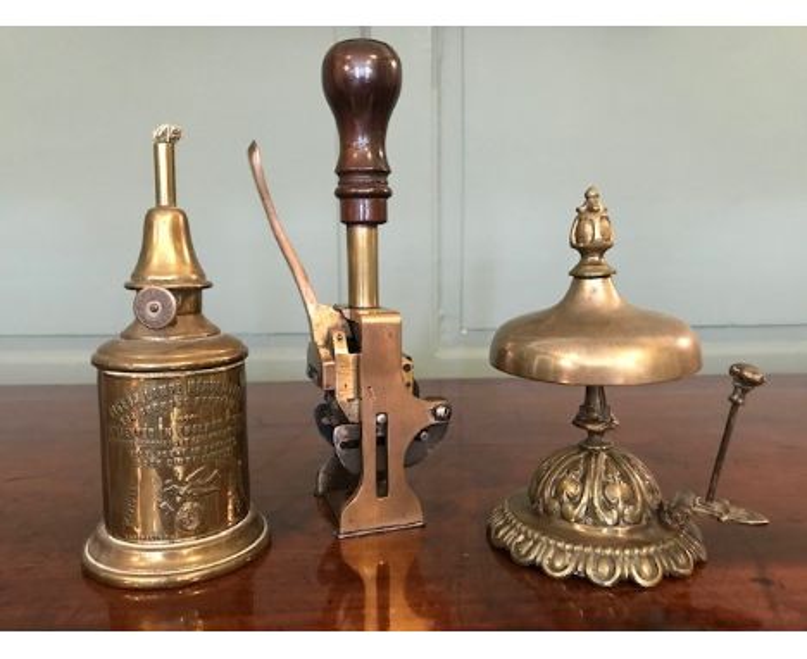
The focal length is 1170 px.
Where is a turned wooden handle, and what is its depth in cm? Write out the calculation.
Position in the image: (362, 123)
Endpoints: (361, 40), (364, 223)
Size in the image = √((364 − 361)² + (223 − 40)²) = 183 px
Real size ≈ 7.5 cm
Distance = focal length × real size / size in the image = 1170 × 7.5 / 183 = 48.0 cm
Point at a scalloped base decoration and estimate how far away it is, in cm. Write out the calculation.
Position in the image: (594, 547)
Endpoints: (488, 532), (702, 561)
Size in the image = √((702 − 488)² + (561 − 532)²) = 216 px
Real size ≈ 8.3 cm
Distance = focal length × real size / size in the image = 1170 × 8.3 / 216 = 45.0 cm
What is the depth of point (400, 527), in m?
0.497
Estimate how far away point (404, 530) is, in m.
0.496
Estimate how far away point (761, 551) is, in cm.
46.8
